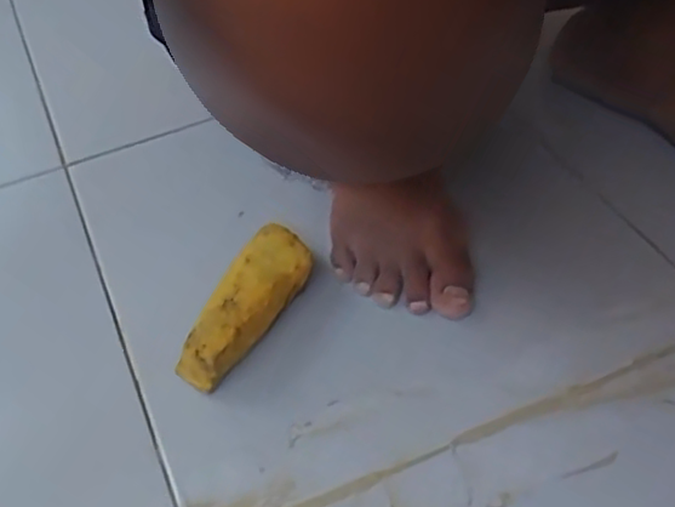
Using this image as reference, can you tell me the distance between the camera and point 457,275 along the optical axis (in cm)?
55.4

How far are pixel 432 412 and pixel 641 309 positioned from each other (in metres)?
0.175

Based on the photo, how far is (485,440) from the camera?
486 mm

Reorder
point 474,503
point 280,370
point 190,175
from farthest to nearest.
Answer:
point 190,175
point 280,370
point 474,503

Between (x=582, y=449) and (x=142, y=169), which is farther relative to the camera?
(x=142, y=169)

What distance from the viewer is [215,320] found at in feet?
1.652

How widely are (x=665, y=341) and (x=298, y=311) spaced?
0.836ft

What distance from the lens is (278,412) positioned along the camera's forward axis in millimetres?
505

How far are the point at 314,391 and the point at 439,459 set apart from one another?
0.094 m

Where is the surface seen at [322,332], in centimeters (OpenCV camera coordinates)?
(-1.1, 5.7, 54.6)

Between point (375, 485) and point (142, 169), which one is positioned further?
point (142, 169)

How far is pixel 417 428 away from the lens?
49.5cm

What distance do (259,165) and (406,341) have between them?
8.52 inches

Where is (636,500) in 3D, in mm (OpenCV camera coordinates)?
(176, 146, 460)

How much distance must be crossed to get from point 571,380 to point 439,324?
9.4 centimetres

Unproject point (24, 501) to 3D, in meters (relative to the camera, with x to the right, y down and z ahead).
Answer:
(-0.205, 0.163, 0.482)

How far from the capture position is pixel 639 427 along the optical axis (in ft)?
1.613

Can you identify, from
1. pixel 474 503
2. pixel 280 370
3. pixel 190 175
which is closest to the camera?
pixel 474 503

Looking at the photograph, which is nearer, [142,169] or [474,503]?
[474,503]

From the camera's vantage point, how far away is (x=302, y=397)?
0.512m

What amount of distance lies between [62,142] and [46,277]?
126mm

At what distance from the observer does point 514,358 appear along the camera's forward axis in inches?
20.66

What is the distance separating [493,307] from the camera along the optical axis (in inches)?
21.65
